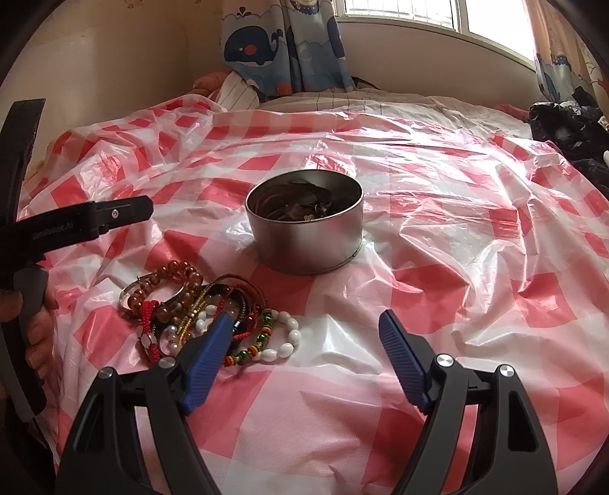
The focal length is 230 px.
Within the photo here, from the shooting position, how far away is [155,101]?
0.748 meters

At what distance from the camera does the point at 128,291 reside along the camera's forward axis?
168 mm

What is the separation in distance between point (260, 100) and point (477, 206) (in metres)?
0.876

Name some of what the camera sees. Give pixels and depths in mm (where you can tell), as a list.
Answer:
- round metal tin [305, 221]
- red-and-white checked plastic sheet [438, 236]: 182 mm

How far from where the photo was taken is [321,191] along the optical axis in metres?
0.229

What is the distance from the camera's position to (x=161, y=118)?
465 millimetres

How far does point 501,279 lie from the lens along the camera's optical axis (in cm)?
13.9

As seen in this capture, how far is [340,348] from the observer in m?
0.134

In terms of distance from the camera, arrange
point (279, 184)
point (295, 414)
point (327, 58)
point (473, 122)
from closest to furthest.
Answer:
point (295, 414)
point (279, 184)
point (473, 122)
point (327, 58)

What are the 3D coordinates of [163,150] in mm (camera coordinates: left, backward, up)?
(348, -452, 255)

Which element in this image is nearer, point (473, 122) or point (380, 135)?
point (380, 135)

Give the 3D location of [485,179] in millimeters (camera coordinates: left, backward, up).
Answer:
(-260, -251, 110)

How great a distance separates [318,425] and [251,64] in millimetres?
1112

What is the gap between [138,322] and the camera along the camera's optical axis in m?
0.141

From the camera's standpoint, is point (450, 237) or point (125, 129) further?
point (125, 129)

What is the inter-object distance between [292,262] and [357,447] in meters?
0.134

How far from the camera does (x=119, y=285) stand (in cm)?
17.3

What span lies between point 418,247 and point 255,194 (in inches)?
5.86
